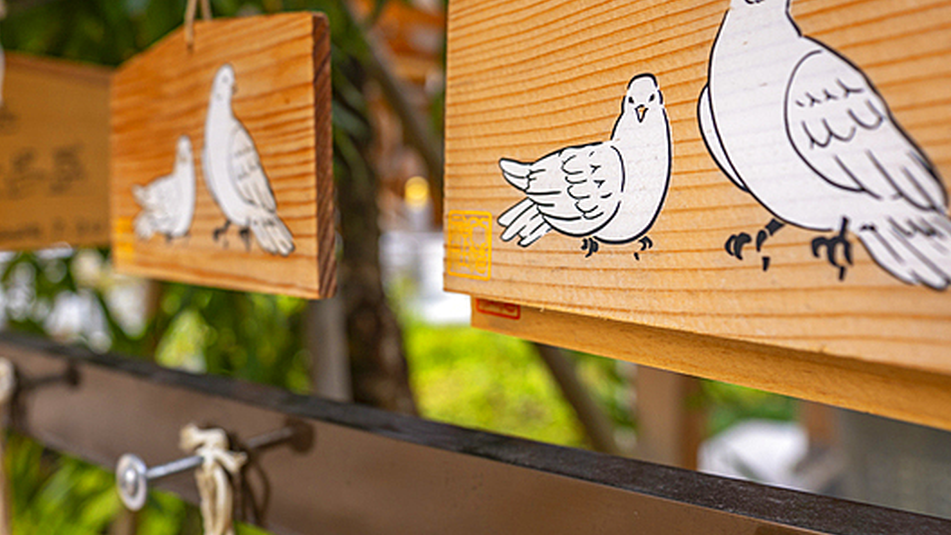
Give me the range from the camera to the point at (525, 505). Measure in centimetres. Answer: 25 cm
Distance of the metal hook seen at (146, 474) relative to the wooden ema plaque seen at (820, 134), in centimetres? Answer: 22 cm
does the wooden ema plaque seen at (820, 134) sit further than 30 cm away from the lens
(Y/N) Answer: N
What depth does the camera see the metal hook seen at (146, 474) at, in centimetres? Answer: 31 cm
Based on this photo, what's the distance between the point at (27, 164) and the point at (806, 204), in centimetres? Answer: 32 cm
